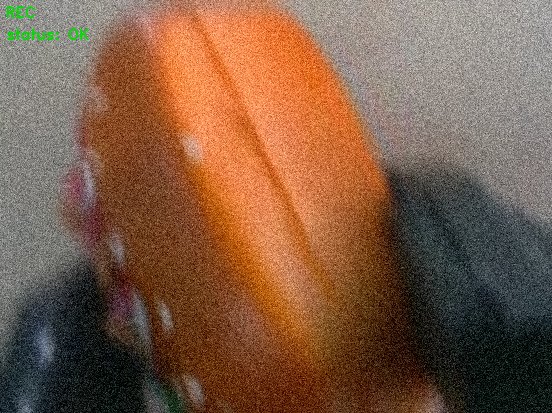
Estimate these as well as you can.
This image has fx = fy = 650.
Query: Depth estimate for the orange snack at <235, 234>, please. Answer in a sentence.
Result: From the viewpoint of this photo, the orange snack at <235, 234> is 7.4 cm away.
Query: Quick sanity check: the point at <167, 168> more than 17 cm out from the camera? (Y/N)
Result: N
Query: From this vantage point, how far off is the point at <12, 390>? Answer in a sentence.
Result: The point at <12, 390> appears at a camera distance of 6.9 cm.
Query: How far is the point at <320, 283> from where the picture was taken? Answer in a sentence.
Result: The photo places the point at <320, 283> at a depth of 7.5 cm.
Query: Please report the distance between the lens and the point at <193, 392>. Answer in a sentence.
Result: From where the picture was taken, the point at <193, 392> is about 7.7 cm away.
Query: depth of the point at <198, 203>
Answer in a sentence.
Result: From the look of it, the point at <198, 203> is 7.5 cm from the camera.
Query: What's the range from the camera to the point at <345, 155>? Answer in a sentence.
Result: From the lens, the point at <345, 155> is about 8.7 cm away.
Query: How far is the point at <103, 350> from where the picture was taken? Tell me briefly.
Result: The point at <103, 350> sits 8.3 cm from the camera.
